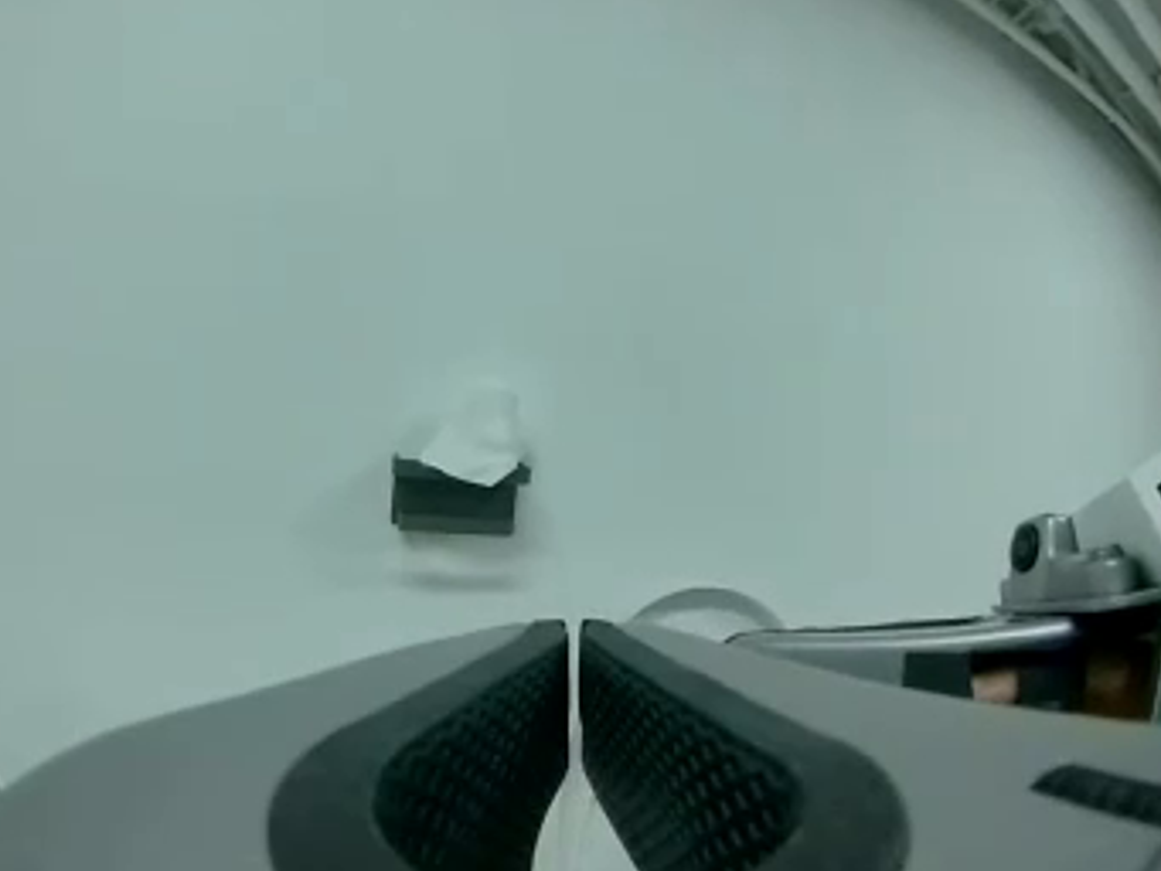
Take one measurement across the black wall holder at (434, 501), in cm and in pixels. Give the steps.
Physical size ~ 16.8 cm
Opposite edges: (391, 494), (514, 499)
Size in pixels = sqrt((514 - 391)**2 + (499 - 494)**2) = 123 px
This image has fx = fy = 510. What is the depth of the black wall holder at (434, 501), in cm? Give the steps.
Depth = focal length * physical size / size in pixels = 510 * 16.8 / 123 = 69.7 cm
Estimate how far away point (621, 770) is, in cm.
8.6
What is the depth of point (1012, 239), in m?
1.150
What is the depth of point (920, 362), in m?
0.975
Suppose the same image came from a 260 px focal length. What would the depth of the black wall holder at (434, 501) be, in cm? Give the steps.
Depth = focal length * physical size / size in pixels = 260 * 16.8 / 123 = 35.5 cm
